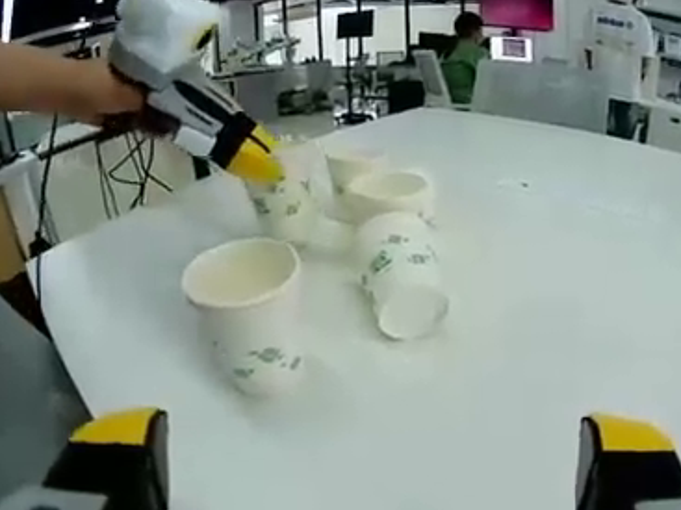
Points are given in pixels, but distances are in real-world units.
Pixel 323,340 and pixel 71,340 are 24.6 cm apart.
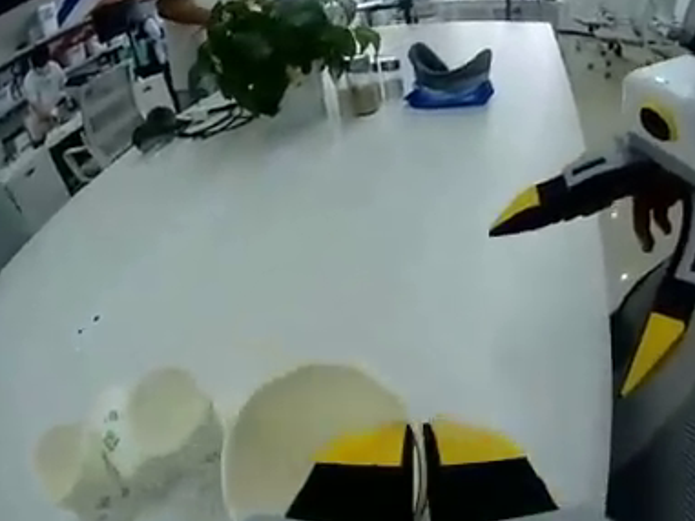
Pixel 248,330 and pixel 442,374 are 20.1 cm apart.
